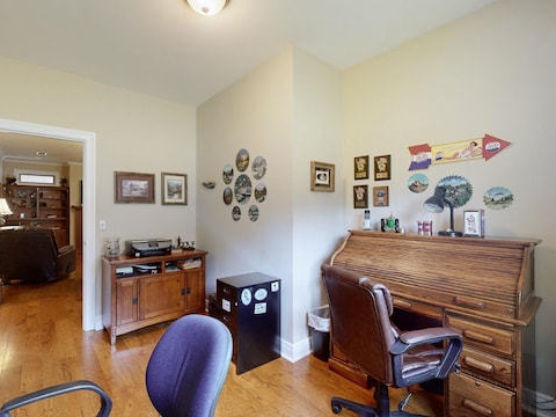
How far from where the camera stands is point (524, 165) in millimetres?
1967

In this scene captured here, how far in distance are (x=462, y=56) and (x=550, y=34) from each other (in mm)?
461

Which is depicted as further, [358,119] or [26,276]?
[26,276]

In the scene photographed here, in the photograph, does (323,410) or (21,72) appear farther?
(21,72)

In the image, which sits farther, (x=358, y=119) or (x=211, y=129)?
(x=211, y=129)

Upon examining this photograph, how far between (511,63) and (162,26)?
246 centimetres

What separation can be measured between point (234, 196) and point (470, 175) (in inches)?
83.5

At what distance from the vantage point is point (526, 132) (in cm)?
196

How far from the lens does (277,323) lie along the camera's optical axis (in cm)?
256

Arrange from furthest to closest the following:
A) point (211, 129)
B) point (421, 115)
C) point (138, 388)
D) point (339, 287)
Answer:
point (211, 129) → point (421, 115) → point (138, 388) → point (339, 287)

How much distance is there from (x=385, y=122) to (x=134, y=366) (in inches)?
118

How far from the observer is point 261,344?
95.2 inches

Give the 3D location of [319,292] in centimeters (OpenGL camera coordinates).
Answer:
(37, -79, -273)

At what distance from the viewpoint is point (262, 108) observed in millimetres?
2806

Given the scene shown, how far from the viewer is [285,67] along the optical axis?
8.38ft

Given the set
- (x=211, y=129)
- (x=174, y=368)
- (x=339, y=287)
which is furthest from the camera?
(x=211, y=129)

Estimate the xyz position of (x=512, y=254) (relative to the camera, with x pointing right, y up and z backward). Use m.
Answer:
(1.32, -0.26, -1.73)

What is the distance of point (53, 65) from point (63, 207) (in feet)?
19.0

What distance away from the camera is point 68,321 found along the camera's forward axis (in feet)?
10.2

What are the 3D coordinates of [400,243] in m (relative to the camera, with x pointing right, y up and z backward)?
(0.89, -0.26, -2.19)

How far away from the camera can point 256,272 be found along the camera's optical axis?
2.83 meters

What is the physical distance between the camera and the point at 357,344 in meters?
1.61

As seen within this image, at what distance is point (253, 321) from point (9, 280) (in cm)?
456
